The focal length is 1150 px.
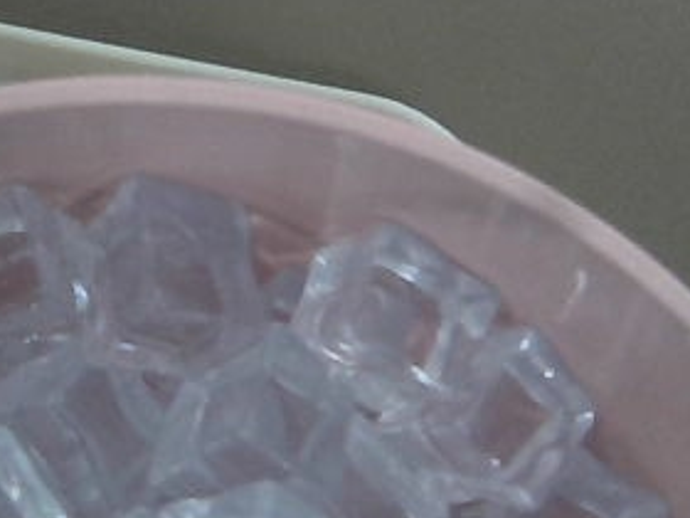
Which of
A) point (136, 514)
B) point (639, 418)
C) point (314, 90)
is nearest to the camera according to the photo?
point (136, 514)

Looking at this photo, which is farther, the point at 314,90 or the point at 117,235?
the point at 314,90

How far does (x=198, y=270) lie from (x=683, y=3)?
14.0 cm

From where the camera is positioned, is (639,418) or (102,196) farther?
(639,418)

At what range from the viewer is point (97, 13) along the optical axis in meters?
0.23

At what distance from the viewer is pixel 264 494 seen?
0.17m

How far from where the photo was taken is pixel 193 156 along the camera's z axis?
17.6 cm

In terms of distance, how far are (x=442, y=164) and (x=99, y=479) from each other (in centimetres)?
9.8

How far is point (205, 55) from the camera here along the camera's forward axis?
0.23 metres

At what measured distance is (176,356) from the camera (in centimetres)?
16.8

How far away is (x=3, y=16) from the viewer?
0.23 meters

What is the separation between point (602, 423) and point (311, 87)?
8.8 cm

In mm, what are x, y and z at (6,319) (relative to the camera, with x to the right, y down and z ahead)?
(-49, 9, 163)

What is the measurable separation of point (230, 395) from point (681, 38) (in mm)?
141

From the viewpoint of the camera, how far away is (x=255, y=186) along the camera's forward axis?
17.9 cm

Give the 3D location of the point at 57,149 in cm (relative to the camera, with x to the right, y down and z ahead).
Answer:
(-4.3, -1.7, 17.0)

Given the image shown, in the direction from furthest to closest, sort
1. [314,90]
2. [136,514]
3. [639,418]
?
[314,90]
[639,418]
[136,514]

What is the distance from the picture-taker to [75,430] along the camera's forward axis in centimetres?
16.4

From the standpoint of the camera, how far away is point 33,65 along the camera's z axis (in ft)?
0.73

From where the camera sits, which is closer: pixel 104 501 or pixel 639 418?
pixel 104 501

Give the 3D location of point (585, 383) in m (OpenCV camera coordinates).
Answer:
(0.038, 0.020, 0.191)

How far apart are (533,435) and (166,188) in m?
0.07
